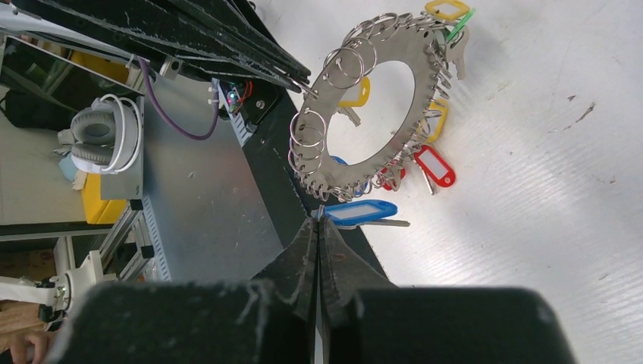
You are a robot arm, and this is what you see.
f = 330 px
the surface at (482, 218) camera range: 29.8 centimeters
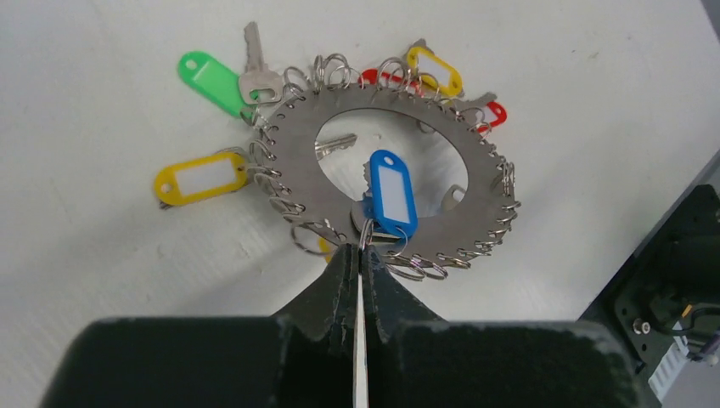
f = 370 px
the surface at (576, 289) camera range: 29.6 centimeters
